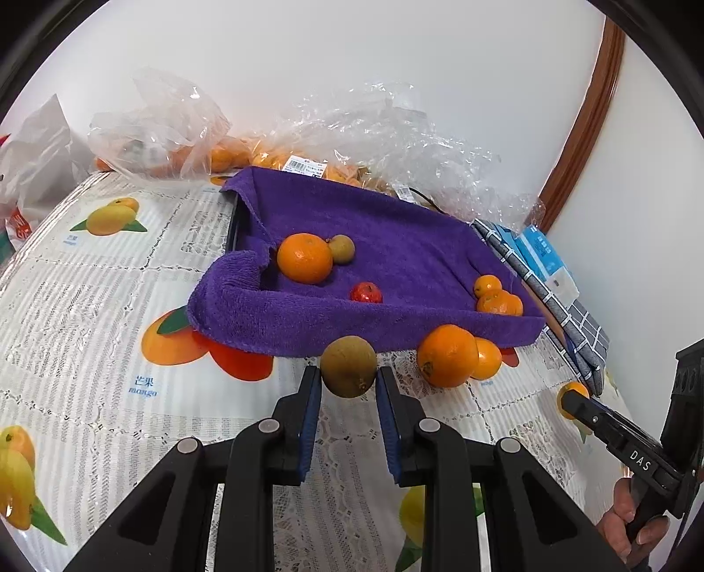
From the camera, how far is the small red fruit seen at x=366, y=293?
Around 7.5 inches.
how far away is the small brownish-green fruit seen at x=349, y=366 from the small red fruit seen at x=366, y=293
Around 3.4 inches, point to point.
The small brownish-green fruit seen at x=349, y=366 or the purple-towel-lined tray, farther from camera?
That would be the purple-towel-lined tray.
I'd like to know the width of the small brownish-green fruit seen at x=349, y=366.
It's about 1.0 inches across.
